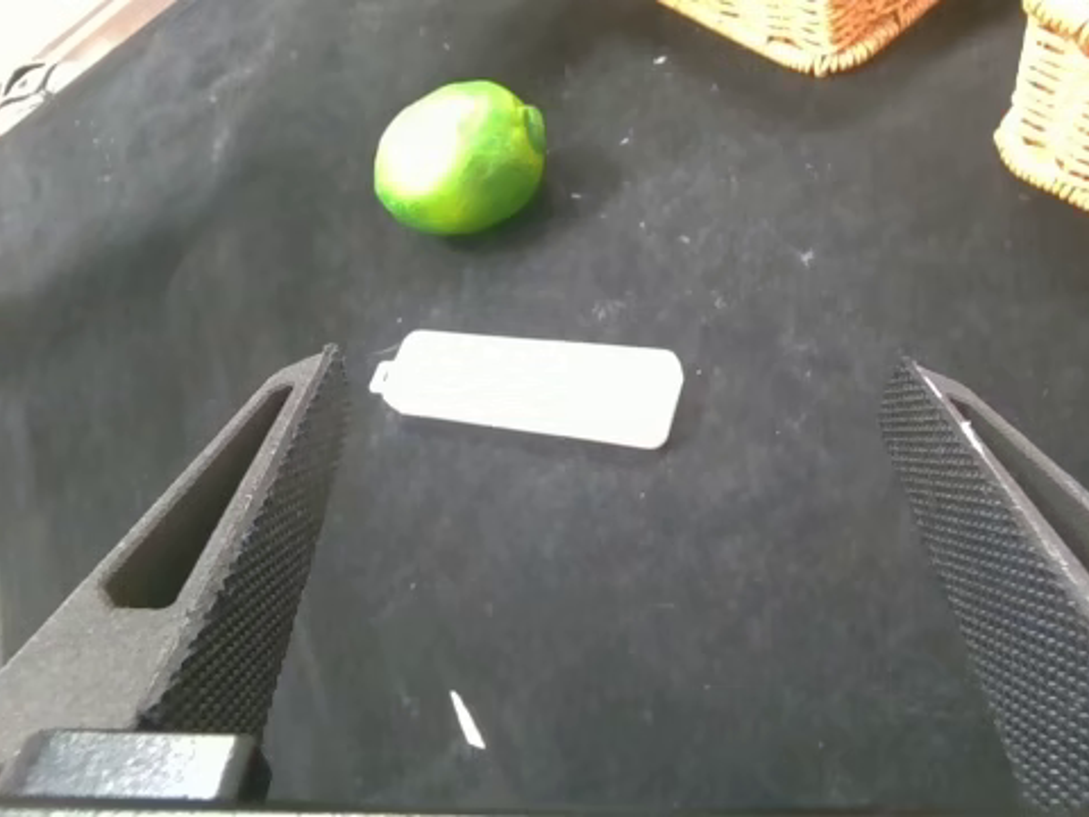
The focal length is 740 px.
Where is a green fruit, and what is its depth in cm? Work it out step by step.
Location: (461, 146)
Edge pixels: (377, 157), (543, 157)
Span in pixels = 543 - 377 = 166 px
Actual span: about 7.5 cm
Depth = focal length * actual span / span in pixels = 740 * 7.5 / 166 = 33.4 cm
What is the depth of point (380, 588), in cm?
28.7
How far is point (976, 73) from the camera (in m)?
0.299
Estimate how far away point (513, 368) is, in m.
0.306
